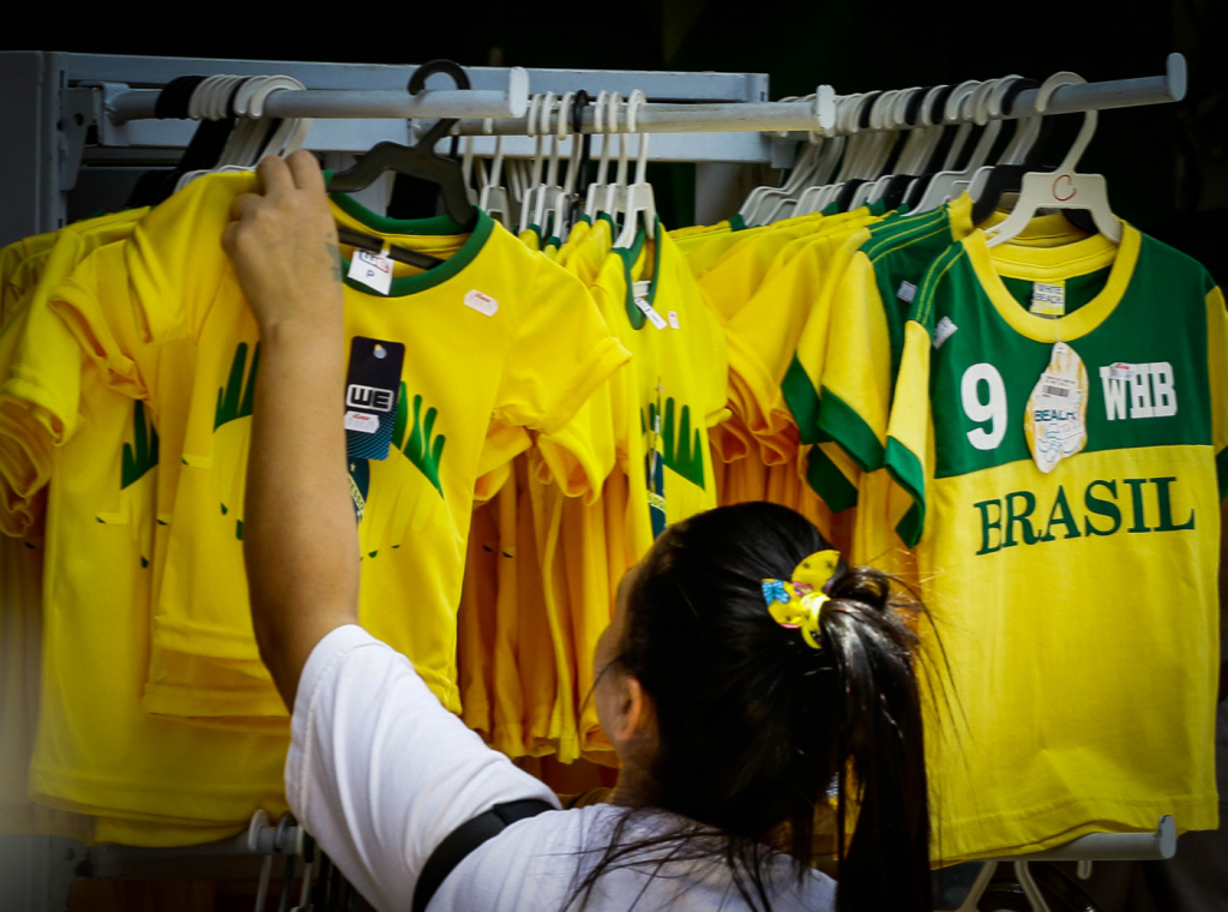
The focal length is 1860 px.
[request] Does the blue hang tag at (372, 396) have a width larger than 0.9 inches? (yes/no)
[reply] yes
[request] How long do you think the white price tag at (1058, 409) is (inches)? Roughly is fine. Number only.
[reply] 4
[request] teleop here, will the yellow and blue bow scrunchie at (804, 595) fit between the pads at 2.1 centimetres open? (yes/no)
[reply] no
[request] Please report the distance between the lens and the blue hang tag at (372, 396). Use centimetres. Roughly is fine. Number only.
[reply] 137
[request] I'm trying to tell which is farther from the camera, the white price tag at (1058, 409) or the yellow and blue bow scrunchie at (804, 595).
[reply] white price tag
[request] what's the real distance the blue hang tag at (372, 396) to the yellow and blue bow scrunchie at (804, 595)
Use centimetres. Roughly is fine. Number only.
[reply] 42
